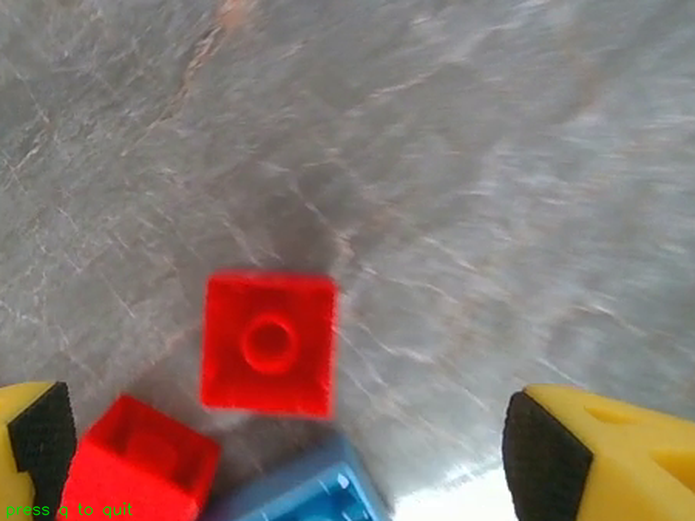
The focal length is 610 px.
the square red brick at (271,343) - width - 3.2 centimetres.
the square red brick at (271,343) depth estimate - 14.8 centimetres.
